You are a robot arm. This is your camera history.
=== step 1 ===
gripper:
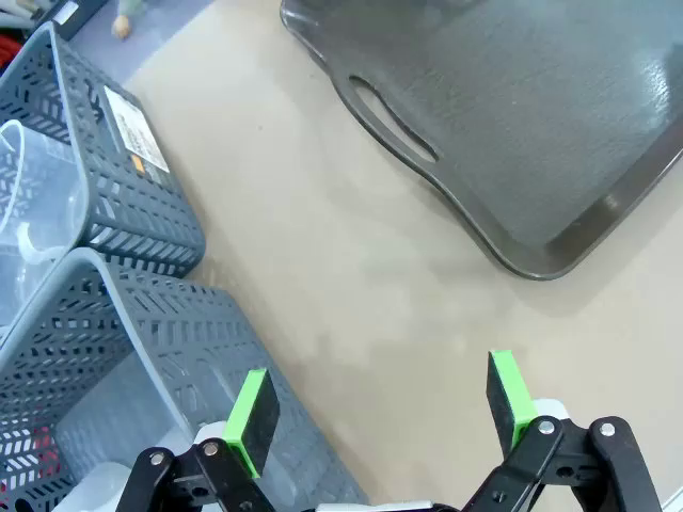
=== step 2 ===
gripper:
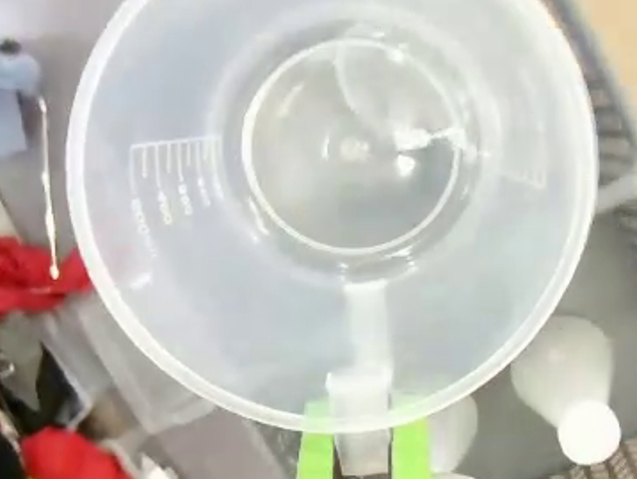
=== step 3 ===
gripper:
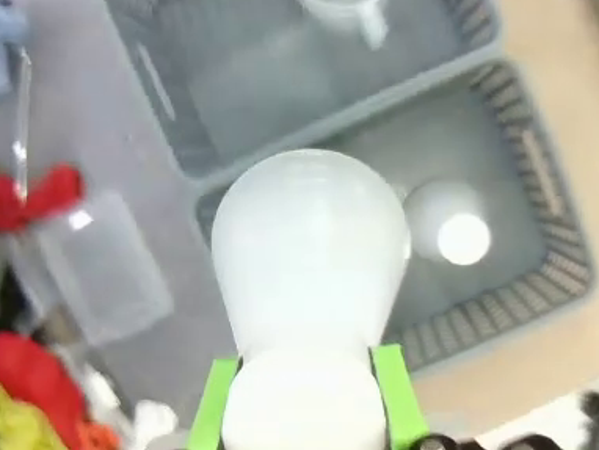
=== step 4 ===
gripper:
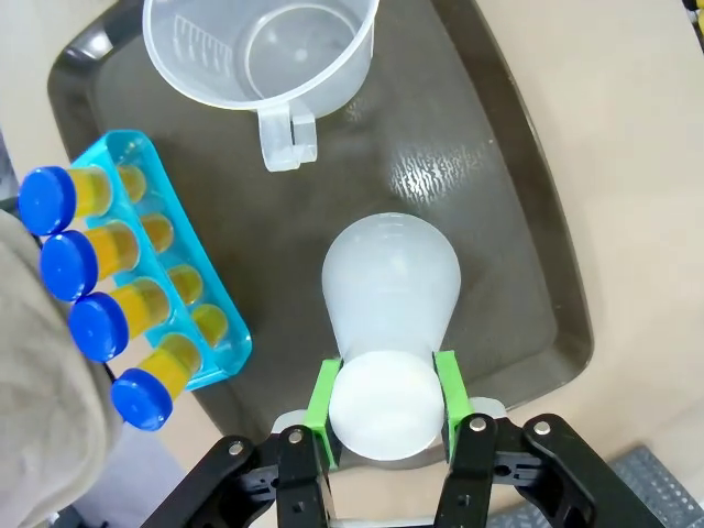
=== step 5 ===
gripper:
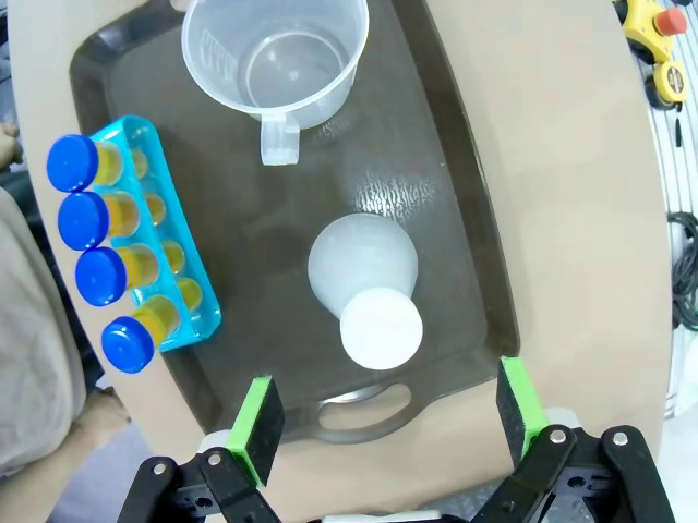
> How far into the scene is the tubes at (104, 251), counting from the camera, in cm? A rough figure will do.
19
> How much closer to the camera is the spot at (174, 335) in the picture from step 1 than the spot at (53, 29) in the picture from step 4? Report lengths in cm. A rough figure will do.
5
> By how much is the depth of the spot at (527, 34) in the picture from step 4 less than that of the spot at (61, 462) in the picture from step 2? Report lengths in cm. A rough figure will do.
121
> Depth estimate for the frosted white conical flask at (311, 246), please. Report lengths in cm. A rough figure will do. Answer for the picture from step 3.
17
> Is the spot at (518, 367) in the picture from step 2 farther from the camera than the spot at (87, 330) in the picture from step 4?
yes
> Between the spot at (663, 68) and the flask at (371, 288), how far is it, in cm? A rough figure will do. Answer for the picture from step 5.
54
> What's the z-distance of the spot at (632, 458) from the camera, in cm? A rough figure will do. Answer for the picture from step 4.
31
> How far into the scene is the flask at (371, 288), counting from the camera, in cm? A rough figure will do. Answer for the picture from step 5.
18
